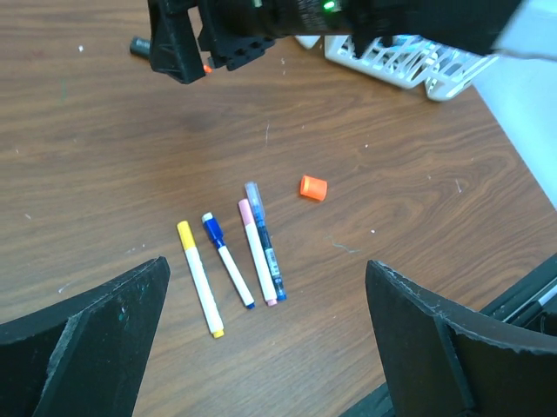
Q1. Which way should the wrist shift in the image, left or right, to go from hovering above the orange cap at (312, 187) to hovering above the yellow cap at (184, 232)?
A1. left

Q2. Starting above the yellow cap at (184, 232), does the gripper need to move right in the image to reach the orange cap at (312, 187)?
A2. yes

